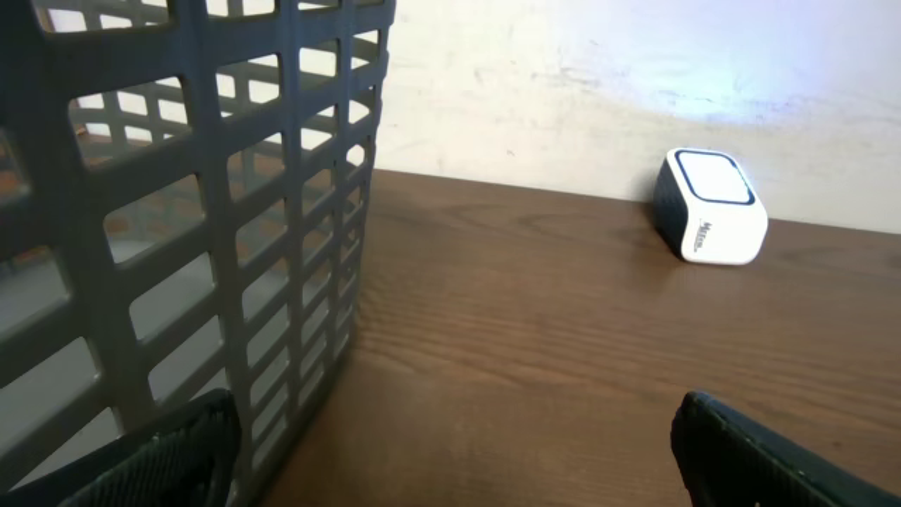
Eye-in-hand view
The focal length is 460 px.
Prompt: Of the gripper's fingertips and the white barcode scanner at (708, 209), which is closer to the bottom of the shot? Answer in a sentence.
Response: The gripper's fingertips are nearer the bottom of the shot than the white barcode scanner at (708, 209).

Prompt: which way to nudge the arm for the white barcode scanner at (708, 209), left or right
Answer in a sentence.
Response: The white barcode scanner at (708, 209) is positioned to the gripper's right.

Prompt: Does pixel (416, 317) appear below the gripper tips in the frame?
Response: No.

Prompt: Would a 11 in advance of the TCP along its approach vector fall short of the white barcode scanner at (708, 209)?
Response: Yes.

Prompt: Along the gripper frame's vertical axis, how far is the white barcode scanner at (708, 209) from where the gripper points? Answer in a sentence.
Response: For the arm to point straight at the white barcode scanner at (708, 209), its up/down shift in the gripper's own frame is 3.4 in down.

